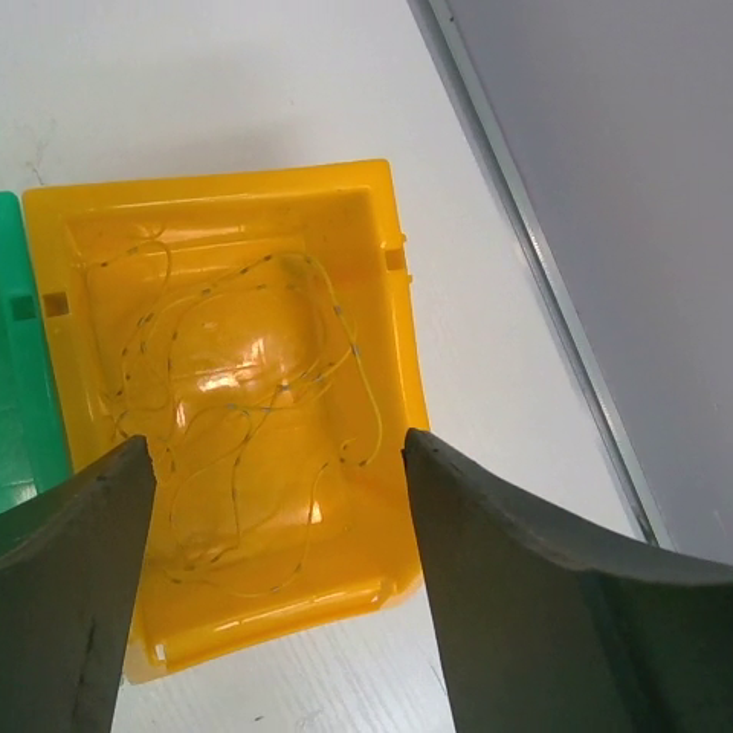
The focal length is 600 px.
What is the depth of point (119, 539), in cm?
11.7
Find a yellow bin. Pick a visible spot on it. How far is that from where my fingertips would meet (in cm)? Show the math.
Where the fingertips would meet: pixel (279, 445), depth ≈ 14.9 cm
Yellow bin: pixel (226, 313), depth ≈ 26.1 cm
Forward = object depth − fingertip depth = 26.1 − 14.9 = 11.2 cm
Right of the fingertips ≈ -2.4 cm
Down from the fingertips ≈ -4.4 cm
Distance = √(forward² + right² + down²) = √(11.2² + (-2.4)² + (-4.4)²) = 12.3 cm
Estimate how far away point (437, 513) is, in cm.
12.1
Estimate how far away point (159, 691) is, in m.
0.263
